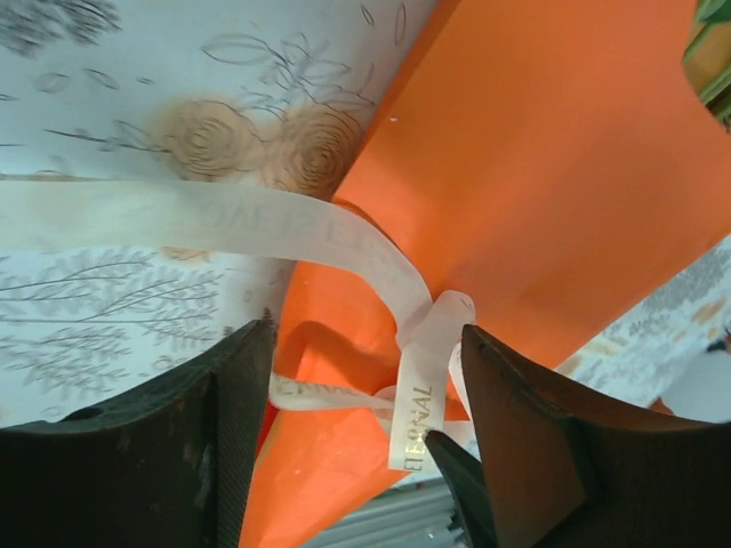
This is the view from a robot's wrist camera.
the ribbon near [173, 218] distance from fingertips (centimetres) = 8.1
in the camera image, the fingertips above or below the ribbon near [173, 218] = below
